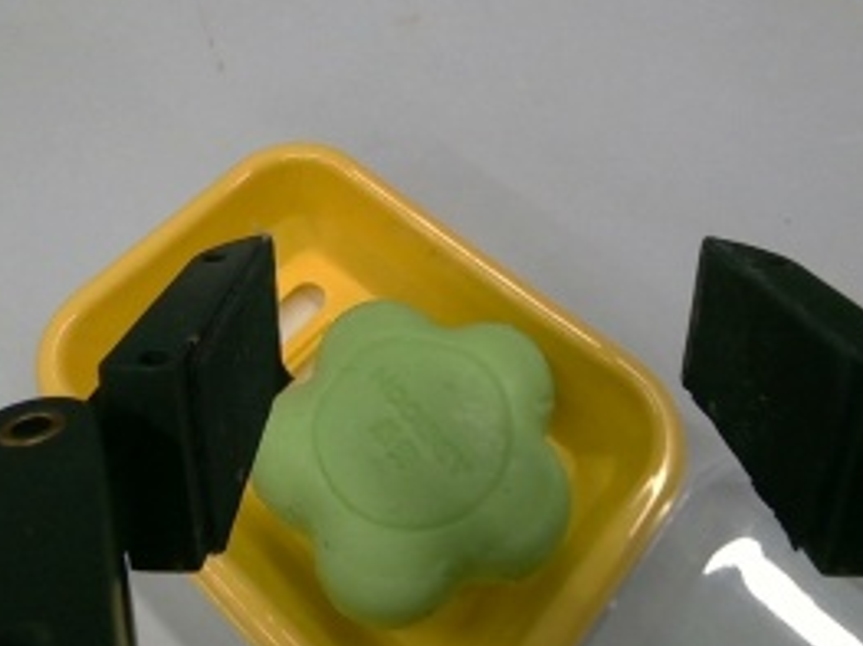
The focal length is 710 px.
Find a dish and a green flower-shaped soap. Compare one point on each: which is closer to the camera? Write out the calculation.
Dish: pixel (598, 411), depth ≈ 16.0 cm
Green flower-shaped soap: pixel (428, 450), depth ≈ 13.5 cm
Compare the depths: 13.5 < 16.0
Closer to the camera: green flower-shaped soap
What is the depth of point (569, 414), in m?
0.17
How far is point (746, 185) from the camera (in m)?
0.22
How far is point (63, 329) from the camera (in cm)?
16.0
